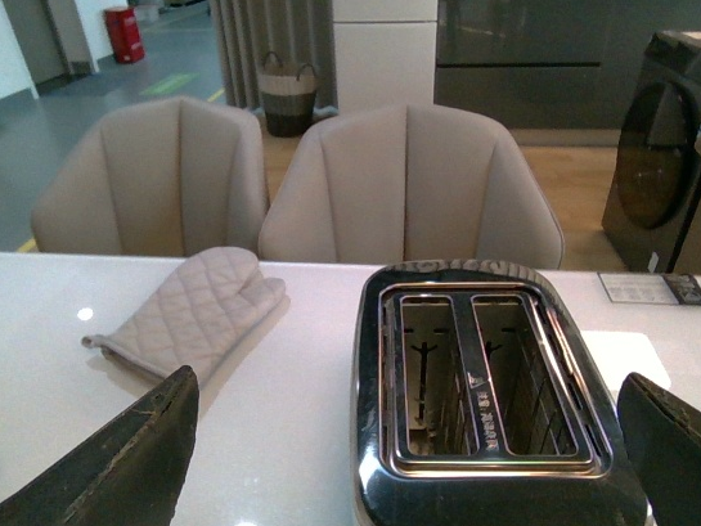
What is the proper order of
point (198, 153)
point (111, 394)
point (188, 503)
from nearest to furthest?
point (188, 503)
point (111, 394)
point (198, 153)

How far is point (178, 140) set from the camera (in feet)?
3.25

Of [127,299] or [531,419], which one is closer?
[531,419]

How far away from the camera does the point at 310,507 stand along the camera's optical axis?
44.8 centimetres

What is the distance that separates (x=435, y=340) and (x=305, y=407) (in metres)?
0.21

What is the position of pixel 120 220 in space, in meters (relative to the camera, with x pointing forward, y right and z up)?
(1.027, -0.456, 0.084)

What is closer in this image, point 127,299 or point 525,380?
point 525,380

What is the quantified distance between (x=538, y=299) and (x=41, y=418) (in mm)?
511

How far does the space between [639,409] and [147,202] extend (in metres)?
1.04

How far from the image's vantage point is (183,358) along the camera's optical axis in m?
0.56

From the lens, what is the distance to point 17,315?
694 millimetres

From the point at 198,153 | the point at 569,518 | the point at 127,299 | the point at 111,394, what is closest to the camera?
the point at 569,518

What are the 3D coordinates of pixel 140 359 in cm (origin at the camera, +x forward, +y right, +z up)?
(55.6, -22.6, -10.4)

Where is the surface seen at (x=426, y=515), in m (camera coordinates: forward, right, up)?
(0.235, 0.036, -0.118)

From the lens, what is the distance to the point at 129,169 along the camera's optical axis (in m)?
1.00

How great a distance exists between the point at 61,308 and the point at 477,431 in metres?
0.63

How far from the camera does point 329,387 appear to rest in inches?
22.33

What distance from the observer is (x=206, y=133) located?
957 millimetres

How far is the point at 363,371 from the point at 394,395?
0.03m

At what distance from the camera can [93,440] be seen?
77 mm

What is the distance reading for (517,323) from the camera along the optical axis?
1.272 feet

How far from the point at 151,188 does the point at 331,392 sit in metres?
0.65

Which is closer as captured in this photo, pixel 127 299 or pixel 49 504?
pixel 49 504
